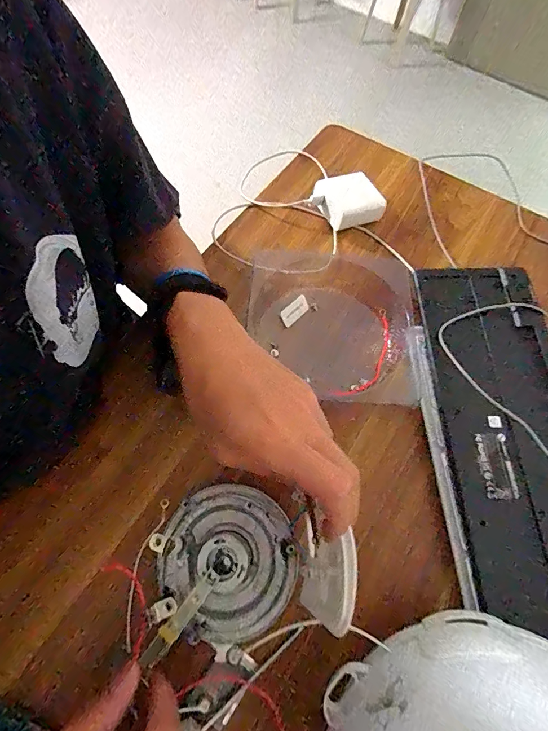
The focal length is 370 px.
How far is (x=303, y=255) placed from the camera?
15.22 inches

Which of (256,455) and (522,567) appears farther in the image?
(522,567)

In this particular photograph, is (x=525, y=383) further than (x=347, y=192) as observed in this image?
No

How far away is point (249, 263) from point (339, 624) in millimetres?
339

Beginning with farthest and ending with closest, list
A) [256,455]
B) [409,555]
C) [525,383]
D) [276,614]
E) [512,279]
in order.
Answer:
[512,279] > [525,383] > [409,555] > [276,614] > [256,455]

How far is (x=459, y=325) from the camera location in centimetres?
38.2

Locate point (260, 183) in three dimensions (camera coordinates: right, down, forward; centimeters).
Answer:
(-2.0, -26.9, 54.3)

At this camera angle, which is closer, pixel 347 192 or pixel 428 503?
pixel 428 503

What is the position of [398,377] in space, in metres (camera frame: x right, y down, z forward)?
(0.126, 0.012, 0.372)

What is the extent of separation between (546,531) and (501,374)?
5.43 inches

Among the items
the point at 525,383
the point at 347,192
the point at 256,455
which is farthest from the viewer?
the point at 347,192

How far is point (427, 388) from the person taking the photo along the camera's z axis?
0.36 m

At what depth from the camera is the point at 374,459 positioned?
0.34m

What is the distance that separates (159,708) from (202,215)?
1.881ft

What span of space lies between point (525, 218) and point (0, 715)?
71.2 cm

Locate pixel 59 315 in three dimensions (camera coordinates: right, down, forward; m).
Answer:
(-0.139, -0.032, 0.239)

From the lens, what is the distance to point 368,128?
51.1 centimetres

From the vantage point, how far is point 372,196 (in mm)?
446

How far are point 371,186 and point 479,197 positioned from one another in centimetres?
15.8

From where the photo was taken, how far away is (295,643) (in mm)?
279

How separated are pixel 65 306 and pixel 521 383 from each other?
0.39 m

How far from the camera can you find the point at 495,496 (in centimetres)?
31.8

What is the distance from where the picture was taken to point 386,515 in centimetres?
32.9
